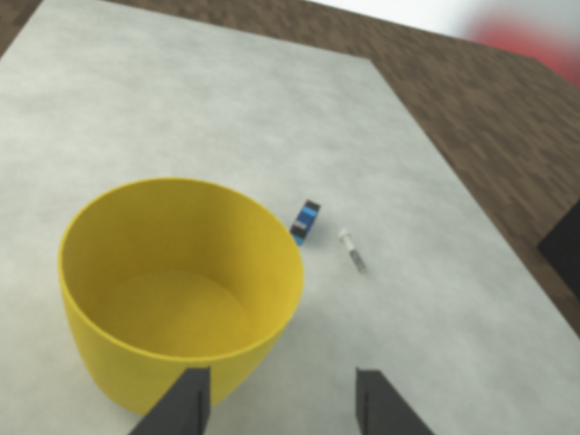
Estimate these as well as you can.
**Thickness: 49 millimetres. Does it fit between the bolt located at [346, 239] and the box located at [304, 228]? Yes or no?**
No

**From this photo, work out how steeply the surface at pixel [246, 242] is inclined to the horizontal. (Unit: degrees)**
83

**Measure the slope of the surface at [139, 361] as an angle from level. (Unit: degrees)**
89

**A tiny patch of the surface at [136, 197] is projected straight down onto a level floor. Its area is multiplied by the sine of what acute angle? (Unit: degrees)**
3

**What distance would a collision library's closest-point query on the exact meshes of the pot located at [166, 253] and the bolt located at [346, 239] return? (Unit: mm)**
138

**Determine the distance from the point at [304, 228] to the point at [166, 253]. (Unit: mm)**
153

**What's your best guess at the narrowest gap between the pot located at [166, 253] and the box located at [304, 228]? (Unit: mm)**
98

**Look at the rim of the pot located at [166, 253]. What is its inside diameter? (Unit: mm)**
161

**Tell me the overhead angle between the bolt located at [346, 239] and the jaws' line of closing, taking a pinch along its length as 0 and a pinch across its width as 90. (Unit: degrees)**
72

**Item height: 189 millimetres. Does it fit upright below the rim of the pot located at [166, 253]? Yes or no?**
No

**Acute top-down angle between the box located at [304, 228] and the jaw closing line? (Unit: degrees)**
70

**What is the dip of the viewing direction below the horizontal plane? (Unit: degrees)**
39

